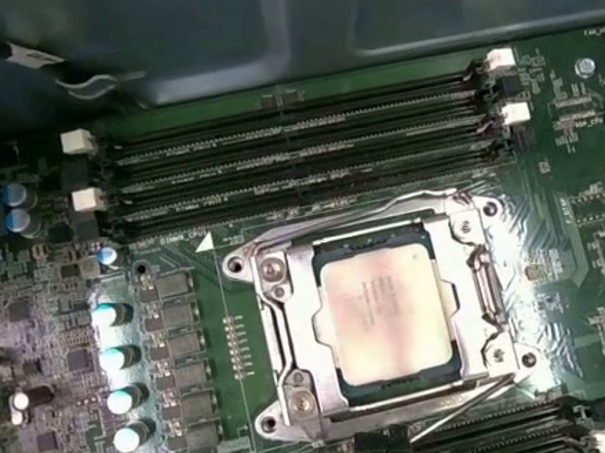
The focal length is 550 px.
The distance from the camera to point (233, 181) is 19.7 cm.
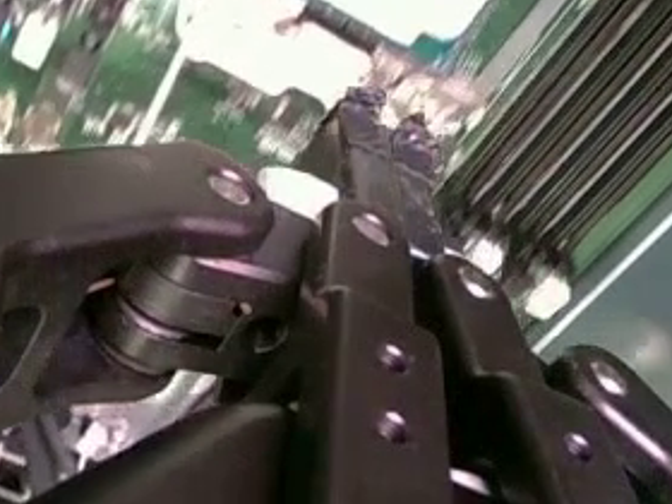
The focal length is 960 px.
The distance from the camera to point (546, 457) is 9.1 cm.
